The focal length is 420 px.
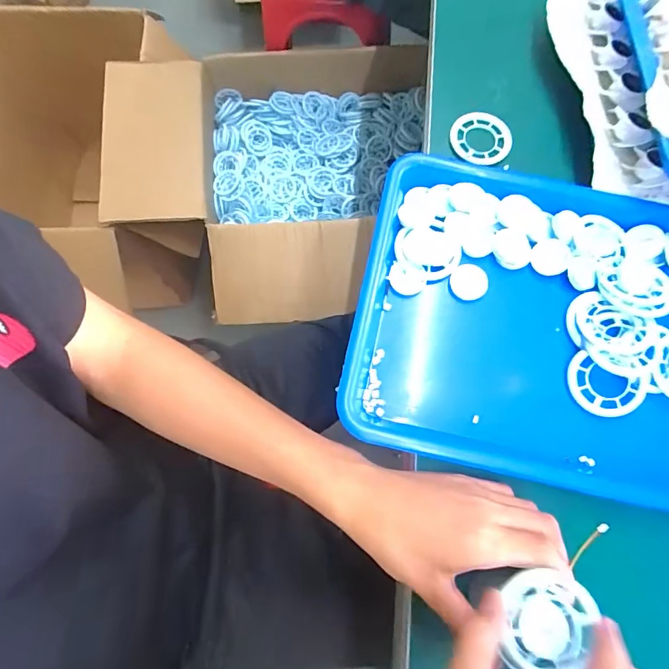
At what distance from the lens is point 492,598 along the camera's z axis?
246 mm

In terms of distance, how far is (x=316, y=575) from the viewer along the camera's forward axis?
51.5cm

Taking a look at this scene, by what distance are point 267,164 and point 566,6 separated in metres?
0.618

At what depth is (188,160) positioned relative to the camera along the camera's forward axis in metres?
1.077

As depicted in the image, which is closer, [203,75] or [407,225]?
[407,225]

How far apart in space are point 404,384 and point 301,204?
64.4 cm

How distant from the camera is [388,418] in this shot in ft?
1.110

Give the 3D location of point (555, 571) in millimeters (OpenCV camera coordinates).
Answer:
(133, 143, 255)

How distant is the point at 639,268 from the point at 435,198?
184mm

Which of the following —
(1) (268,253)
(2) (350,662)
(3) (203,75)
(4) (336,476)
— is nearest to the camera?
(4) (336,476)

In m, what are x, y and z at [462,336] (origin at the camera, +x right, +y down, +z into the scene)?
(0.109, 0.002, 0.361)

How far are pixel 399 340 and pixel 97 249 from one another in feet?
2.039

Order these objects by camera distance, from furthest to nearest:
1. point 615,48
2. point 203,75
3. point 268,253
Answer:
point 203,75 > point 268,253 > point 615,48

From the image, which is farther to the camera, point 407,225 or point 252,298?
point 252,298

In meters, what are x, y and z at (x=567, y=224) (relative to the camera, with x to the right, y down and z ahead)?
(0.205, -0.097, 0.373)

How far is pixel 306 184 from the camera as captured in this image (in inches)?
35.03

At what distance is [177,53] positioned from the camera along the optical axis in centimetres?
82.8

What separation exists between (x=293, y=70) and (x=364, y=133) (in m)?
0.186

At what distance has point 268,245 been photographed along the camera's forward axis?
0.739 metres

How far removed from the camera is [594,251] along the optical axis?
0.368 meters

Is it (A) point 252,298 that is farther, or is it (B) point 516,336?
(A) point 252,298

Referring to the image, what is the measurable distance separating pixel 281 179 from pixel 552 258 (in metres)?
0.671

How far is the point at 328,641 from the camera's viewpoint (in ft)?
1.624
